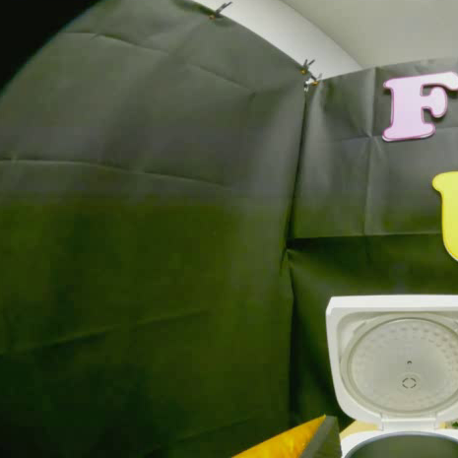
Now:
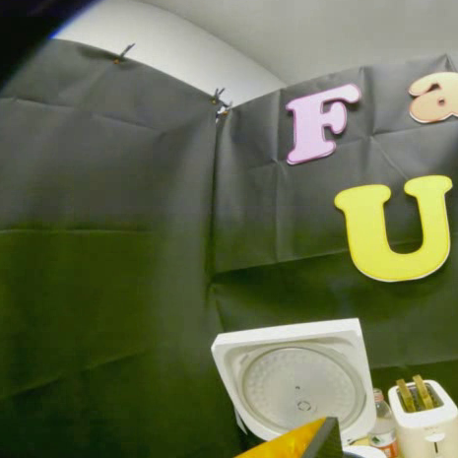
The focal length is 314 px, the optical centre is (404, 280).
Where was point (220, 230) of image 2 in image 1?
[303, 196]
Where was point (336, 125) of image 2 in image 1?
[436, 109]
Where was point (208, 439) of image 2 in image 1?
[257, 411]
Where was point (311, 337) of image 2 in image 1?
[440, 309]
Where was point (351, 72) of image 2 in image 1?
[449, 61]
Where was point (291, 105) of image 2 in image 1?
[388, 84]
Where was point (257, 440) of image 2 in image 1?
[303, 416]
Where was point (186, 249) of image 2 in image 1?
[266, 212]
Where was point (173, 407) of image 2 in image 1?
[226, 373]
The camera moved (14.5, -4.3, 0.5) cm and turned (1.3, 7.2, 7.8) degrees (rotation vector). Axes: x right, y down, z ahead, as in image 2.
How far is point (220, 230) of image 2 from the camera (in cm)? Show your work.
Same point in image 1: (303, 196)
Lens distortion: too large to triangulate
Estimated depth ≈ 102.1 cm
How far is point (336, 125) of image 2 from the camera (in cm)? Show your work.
Same point in image 1: (436, 109)
Lens distortion: too large to triangulate
Estimated depth ≈ 98.0 cm
